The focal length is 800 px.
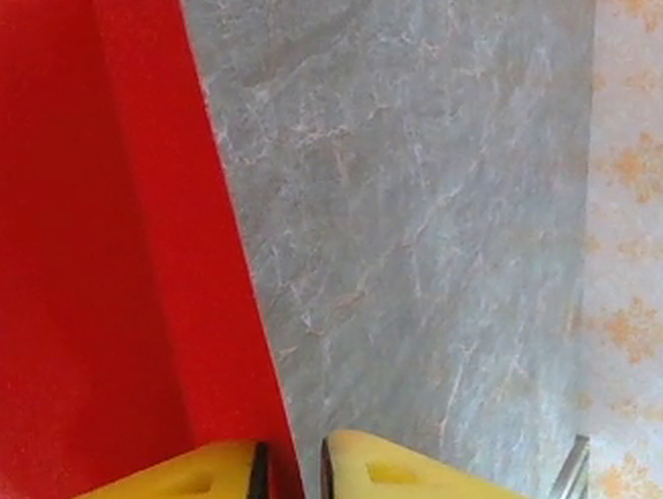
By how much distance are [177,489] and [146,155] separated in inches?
2.78

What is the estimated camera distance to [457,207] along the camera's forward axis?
35.3 cm

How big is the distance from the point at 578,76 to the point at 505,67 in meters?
0.194

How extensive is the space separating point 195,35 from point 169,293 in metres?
0.063

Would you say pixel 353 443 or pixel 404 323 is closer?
pixel 353 443

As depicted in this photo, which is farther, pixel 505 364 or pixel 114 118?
pixel 505 364

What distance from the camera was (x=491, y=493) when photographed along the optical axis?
7.8 centimetres

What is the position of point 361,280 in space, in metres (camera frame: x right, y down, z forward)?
(0.010, 0.010, 0.270)

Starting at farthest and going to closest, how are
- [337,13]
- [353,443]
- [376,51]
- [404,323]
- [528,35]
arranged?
1. [528,35]
2. [404,323]
3. [376,51]
4. [337,13]
5. [353,443]

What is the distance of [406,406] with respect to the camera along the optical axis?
320mm

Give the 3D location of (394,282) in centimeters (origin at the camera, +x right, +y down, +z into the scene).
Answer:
(2.3, 1.2, 29.5)

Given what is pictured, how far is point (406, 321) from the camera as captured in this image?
0.309 m

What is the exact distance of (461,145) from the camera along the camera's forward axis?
0.348 metres

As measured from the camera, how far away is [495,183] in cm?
40.3

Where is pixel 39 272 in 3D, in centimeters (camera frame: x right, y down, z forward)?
(-4.8, 0.4, 13.0)

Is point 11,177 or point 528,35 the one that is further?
point 528,35

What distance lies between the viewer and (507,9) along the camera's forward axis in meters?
0.395

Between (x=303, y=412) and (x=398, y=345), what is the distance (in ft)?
0.239

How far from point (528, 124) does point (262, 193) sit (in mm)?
284

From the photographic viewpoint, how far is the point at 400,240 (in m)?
0.297

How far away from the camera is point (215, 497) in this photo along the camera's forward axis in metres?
0.077

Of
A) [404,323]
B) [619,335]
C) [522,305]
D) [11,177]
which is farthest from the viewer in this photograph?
[619,335]

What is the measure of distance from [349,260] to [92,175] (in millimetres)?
133
